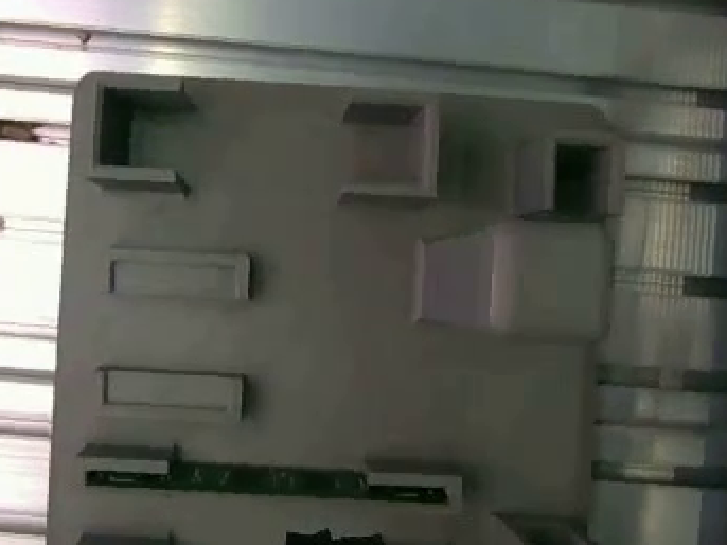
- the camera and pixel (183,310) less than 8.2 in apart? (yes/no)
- No
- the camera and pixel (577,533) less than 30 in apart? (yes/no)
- Yes
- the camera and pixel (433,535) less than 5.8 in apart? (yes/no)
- No
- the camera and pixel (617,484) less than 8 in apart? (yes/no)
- No
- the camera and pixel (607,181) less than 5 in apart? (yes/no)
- No
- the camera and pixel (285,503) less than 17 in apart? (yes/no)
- Yes
